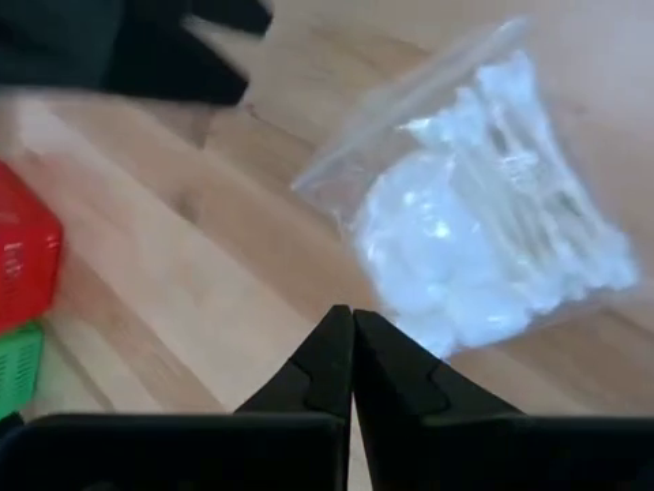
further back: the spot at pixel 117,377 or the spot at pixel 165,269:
the spot at pixel 117,377
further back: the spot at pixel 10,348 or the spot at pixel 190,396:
the spot at pixel 10,348
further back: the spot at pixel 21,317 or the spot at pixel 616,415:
the spot at pixel 21,317
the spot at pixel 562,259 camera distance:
15.3 cm
